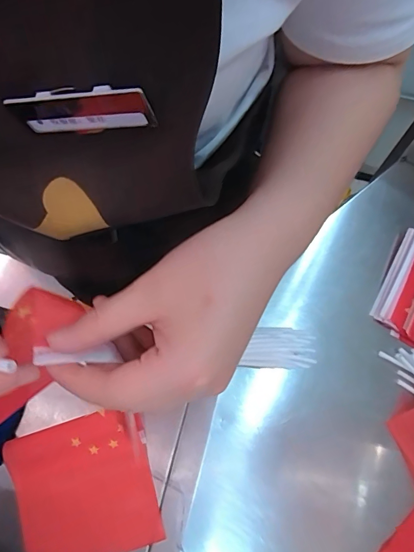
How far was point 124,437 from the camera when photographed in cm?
40.3

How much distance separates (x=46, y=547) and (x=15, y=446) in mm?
101

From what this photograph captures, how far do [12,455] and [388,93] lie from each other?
463 mm

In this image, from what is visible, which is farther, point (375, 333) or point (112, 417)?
point (375, 333)

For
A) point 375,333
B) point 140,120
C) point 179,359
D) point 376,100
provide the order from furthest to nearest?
1. point 375,333
2. point 376,100
3. point 140,120
4. point 179,359

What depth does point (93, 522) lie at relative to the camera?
15.25 inches

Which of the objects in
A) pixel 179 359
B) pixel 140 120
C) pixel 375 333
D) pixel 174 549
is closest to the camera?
pixel 179 359

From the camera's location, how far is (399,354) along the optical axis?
48.3 centimetres

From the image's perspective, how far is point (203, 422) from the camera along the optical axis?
16.29 inches

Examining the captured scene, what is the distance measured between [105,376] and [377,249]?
1.473 ft

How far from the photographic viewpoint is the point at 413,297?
0.503m

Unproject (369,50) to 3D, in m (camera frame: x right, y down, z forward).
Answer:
(0.097, -0.136, 0.235)

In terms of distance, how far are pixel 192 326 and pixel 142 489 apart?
0.305 meters

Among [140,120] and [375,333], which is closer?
[140,120]

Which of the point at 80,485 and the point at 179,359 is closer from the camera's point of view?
the point at 179,359

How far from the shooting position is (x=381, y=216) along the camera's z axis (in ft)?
1.756

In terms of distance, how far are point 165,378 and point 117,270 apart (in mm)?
217

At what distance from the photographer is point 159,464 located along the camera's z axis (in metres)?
0.406

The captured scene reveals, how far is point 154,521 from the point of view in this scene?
0.392 m

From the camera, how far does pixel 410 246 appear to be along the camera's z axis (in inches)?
20.09

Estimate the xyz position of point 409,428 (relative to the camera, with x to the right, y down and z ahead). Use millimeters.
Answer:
(243, 184, 468)

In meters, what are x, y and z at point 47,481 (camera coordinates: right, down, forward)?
(-0.160, 0.206, 0.392)
